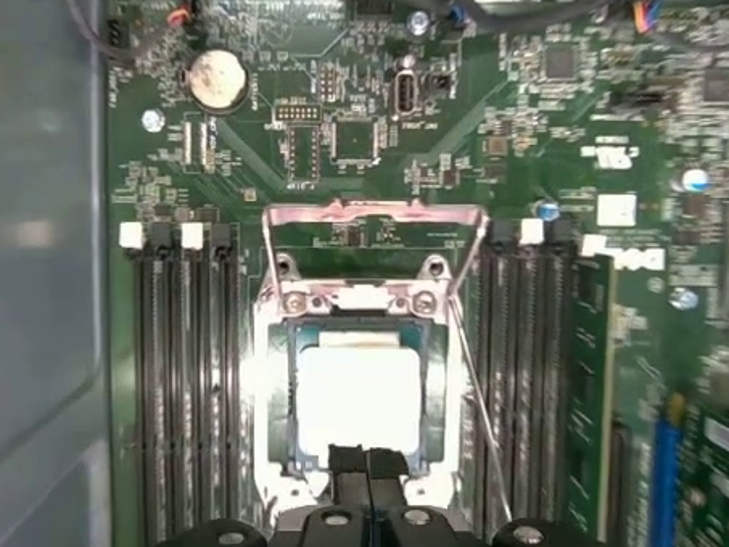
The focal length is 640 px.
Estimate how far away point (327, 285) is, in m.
0.23
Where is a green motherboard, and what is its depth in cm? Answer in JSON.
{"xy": [301, 126], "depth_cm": 23.2}
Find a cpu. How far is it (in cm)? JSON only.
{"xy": [359, 391], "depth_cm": 23.0}
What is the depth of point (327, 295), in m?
0.23
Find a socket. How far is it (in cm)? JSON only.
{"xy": [275, 399], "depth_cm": 23.5}
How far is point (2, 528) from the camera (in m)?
0.16
